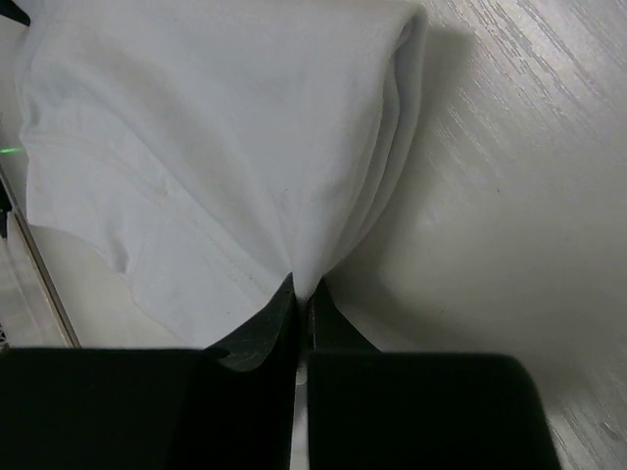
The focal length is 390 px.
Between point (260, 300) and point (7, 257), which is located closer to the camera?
point (260, 300)

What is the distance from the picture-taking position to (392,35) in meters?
0.096

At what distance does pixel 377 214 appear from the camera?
0.125 meters

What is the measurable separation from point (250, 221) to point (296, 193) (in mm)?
34

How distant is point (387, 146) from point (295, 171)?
0.124 feet

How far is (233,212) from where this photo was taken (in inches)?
6.51

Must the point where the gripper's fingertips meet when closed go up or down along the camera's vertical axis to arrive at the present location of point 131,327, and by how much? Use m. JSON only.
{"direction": "down", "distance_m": 0.055}

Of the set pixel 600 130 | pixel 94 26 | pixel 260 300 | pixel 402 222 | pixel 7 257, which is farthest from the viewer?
pixel 7 257

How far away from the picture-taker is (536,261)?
0.098m

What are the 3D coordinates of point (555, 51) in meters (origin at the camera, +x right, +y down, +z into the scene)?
(0.052, -0.040, 0.084)

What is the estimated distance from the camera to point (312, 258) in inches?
4.91

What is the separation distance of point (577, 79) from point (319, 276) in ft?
0.288

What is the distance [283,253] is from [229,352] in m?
0.081

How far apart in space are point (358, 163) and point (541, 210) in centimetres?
4.9

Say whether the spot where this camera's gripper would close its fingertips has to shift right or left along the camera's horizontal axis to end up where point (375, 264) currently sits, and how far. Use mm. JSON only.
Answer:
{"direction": "right", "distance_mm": 24}

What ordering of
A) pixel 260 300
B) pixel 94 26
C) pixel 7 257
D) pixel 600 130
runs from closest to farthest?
pixel 600 130, pixel 260 300, pixel 94 26, pixel 7 257

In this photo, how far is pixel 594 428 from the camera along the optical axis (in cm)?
9.9

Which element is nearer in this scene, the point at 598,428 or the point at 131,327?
the point at 598,428

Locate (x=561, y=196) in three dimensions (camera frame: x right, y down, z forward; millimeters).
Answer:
(57, -9, 90)

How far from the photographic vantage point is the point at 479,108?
0.318 ft

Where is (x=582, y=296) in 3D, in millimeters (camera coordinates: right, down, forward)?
(63, 16, 93)

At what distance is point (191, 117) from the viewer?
16.9 cm

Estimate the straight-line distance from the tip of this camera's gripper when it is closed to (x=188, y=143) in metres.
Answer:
0.082

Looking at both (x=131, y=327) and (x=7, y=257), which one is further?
(x=7, y=257)

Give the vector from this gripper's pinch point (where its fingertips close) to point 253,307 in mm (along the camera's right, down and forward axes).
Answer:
(-26, 16, 28)

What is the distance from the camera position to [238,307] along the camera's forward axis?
0.185 meters

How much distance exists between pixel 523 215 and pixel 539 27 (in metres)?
0.043
